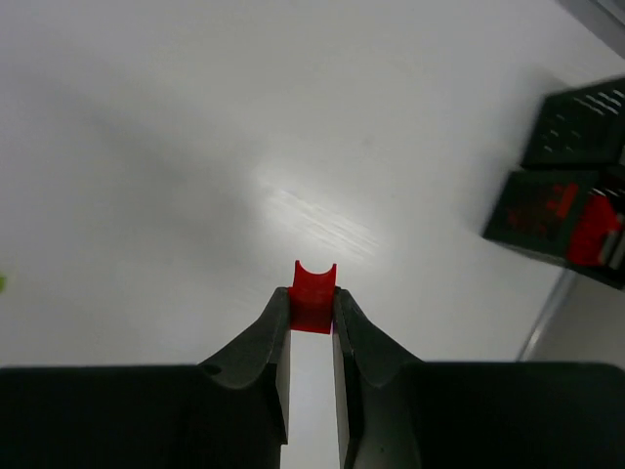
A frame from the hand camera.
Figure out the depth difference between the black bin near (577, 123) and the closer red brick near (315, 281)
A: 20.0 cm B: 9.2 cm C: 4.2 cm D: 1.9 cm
A: 20.0 cm

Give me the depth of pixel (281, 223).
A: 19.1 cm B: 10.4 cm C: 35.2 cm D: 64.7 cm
C: 35.2 cm

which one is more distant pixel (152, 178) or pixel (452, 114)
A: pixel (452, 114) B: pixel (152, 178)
A: pixel (452, 114)

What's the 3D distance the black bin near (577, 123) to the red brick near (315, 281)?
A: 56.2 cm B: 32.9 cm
B: 32.9 cm

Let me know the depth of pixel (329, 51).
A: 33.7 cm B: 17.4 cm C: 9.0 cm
A: 33.7 cm

